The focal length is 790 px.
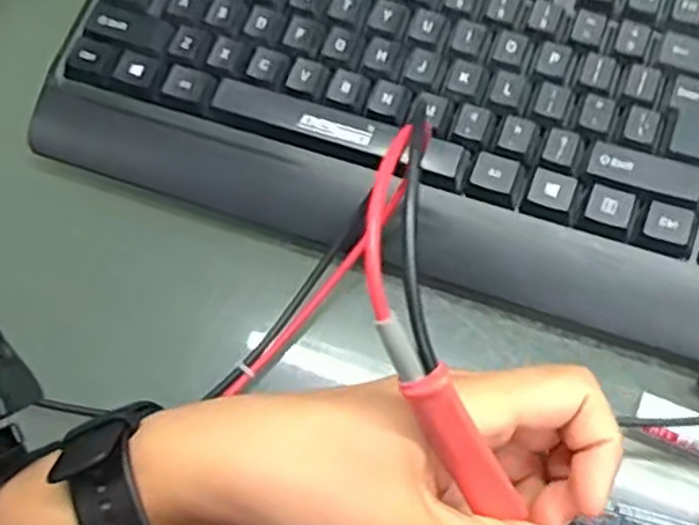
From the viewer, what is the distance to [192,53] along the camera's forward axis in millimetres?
363

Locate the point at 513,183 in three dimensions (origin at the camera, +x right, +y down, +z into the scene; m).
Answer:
(0.068, -0.033, 0.322)

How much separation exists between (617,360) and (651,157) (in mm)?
84

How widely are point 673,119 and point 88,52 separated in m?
0.256

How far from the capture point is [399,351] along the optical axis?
0.208 metres

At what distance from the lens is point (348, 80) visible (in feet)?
1.139

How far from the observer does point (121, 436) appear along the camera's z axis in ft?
0.792

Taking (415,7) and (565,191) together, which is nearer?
(565,191)

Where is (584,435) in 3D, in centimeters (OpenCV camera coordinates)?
(7.4, 5.4, 24.0)

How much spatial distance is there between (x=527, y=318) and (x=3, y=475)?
201mm

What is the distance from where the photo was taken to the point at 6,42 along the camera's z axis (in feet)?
1.431

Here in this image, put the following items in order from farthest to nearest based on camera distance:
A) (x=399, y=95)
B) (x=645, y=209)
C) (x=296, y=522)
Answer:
1. (x=399, y=95)
2. (x=645, y=209)
3. (x=296, y=522)

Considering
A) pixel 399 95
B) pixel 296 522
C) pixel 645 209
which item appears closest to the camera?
pixel 296 522

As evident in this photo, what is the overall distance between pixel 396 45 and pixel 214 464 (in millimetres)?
201

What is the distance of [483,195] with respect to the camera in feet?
1.070

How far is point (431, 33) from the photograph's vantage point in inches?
13.71

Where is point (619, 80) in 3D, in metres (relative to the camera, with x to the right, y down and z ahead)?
(0.115, -0.077, 0.327)

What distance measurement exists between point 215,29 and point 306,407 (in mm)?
200

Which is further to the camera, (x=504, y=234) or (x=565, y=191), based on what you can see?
(x=504, y=234)

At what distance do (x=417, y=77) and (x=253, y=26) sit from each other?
7.8 cm

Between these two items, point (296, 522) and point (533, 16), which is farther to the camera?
point (533, 16)

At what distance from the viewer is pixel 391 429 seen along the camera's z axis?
9.04 inches

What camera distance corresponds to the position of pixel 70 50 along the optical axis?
372 mm
